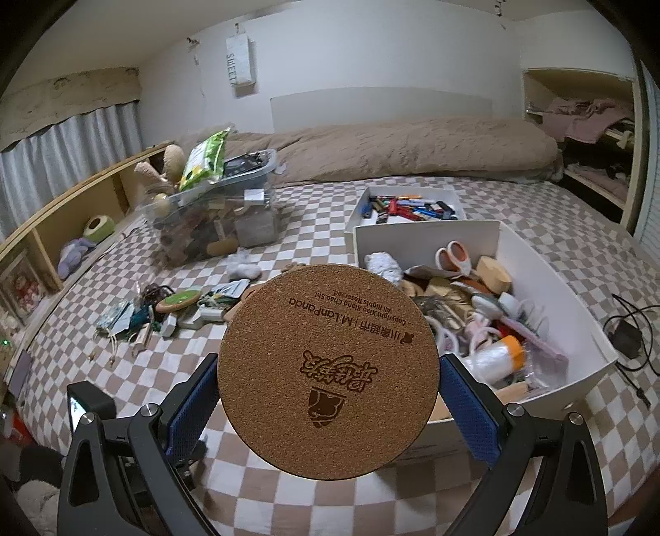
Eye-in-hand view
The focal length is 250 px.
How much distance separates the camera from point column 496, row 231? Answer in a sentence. Measured from the camera, point column 496, row 231 is 36.6 cm away.
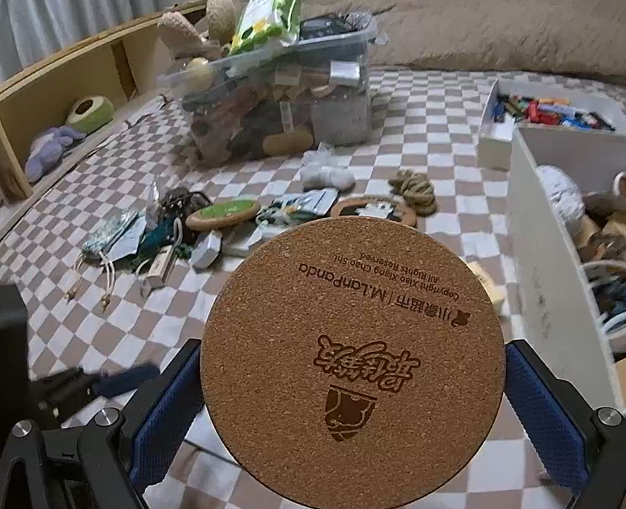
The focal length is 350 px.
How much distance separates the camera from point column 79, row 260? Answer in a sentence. Measured from the camera, point column 79, row 260 is 46.0 cm away.
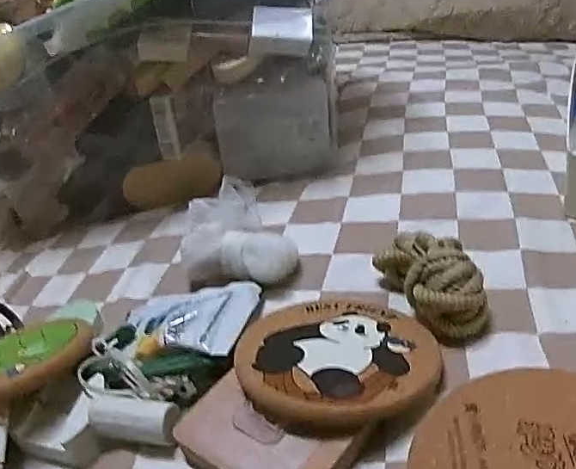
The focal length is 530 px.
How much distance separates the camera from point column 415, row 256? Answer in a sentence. Measured from the camera, point column 415, row 256 is 27.0 cm away.
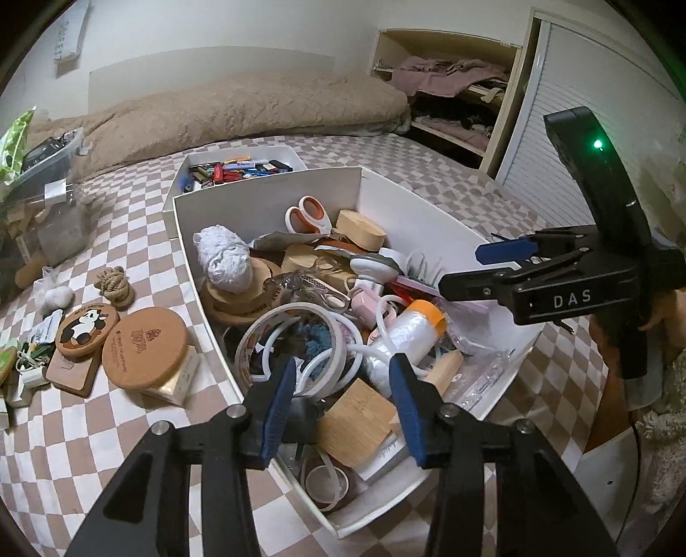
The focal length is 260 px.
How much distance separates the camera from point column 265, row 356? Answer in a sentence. Measured from the camera, point column 265, row 356 is 20.6 cm away.
